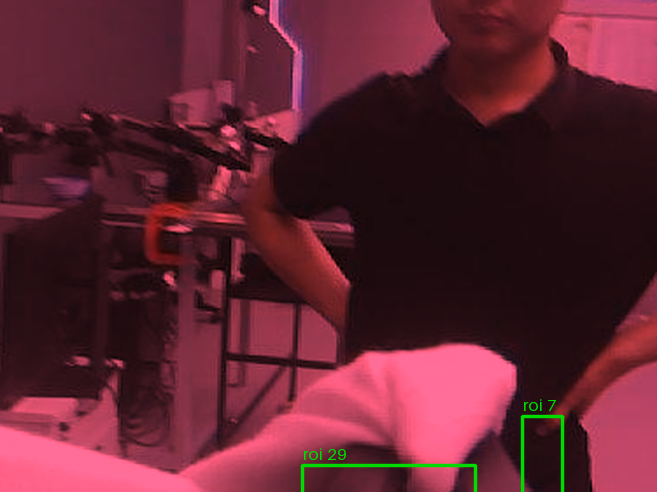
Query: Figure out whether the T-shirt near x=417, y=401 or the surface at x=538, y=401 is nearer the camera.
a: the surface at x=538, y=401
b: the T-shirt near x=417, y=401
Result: b
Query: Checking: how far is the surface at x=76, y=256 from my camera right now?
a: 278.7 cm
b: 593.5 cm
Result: a
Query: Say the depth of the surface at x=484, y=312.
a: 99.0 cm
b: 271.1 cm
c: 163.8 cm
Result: a
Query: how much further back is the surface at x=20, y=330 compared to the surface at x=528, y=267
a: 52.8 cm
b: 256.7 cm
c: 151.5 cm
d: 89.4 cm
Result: c
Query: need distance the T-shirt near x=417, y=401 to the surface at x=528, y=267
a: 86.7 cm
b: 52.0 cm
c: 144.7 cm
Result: a
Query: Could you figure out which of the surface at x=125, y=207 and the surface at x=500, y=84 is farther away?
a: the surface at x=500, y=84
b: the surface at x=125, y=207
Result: b
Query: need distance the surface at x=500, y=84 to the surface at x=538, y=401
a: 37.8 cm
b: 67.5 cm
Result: a
